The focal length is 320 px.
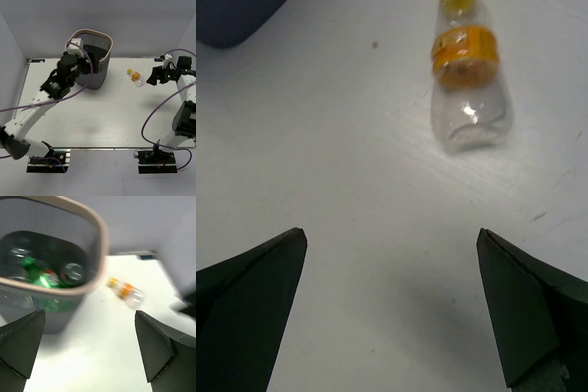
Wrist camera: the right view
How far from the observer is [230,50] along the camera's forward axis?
382 mm

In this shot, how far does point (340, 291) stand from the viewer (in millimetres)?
333

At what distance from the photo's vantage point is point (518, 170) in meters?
0.288

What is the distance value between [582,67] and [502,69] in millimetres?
68

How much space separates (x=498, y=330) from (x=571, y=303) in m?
0.057

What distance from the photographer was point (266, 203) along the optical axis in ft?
1.186

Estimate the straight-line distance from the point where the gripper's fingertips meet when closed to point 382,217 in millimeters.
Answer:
174

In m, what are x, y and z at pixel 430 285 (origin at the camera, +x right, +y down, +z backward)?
(0.038, 0.087, -0.307)

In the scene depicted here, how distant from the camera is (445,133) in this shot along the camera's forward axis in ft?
1.010

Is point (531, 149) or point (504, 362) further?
point (531, 149)

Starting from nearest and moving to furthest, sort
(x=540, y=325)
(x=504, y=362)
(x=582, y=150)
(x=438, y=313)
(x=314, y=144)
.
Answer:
(x=540, y=325), (x=504, y=362), (x=582, y=150), (x=438, y=313), (x=314, y=144)

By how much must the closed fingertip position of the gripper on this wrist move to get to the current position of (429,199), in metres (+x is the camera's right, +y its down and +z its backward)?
(0.037, -0.015, -0.161)

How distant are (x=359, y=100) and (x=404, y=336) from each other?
0.798ft

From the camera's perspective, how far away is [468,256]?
29.8 centimetres

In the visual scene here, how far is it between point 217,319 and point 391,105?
27.5 centimetres

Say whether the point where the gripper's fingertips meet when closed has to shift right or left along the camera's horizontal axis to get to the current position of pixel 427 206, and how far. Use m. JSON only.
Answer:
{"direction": "right", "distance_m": 0.035}

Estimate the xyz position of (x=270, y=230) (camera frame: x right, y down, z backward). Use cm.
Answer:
(-13.4, 3.8, -35.9)

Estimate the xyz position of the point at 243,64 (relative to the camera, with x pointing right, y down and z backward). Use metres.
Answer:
(-0.172, -0.153, -0.376)

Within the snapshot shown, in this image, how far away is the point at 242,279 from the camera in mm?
94

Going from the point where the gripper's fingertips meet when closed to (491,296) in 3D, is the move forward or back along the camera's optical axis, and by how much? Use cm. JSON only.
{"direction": "back", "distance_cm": 2.4}

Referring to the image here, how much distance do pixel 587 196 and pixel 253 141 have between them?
0.348 metres

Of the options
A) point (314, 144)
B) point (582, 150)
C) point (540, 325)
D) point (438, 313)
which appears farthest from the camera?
point (314, 144)

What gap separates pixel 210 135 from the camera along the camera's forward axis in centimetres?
38.7

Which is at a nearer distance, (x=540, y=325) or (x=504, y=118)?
(x=540, y=325)

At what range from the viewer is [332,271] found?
1.103ft

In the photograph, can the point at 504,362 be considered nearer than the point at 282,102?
Yes

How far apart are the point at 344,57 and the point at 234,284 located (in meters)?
0.304
